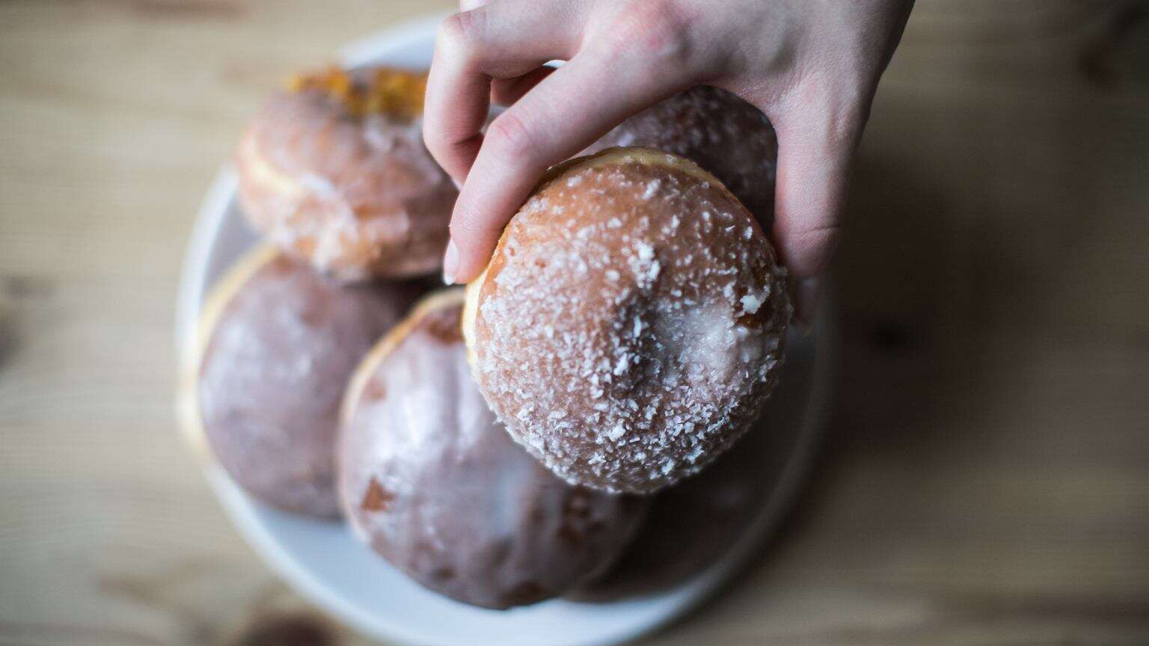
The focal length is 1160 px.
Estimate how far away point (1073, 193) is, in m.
0.47
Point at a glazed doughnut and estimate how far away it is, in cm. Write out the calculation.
Pixel: (626, 321)
Edge pixels: (595, 487), (660, 152)
Size in the image = sqrt((660 - 595)^2 + (487 - 152)^2) = 341 px
Real size ≈ 8.5 cm
Depth = focal length * real size / size in the image = 1160 * 8.5 / 341 = 28.9 cm
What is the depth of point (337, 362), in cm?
39.7
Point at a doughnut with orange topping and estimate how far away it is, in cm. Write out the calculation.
Pixel: (348, 173)
Edge pixels: (277, 93), (429, 273)
Size in the image = sqrt((429 - 277)^2 + (273 - 93)^2) = 236 px
Real size ≈ 7.6 cm
Depth = focal length * real size / size in the image = 1160 * 7.6 / 236 = 37.4 cm
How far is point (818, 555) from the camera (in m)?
0.46
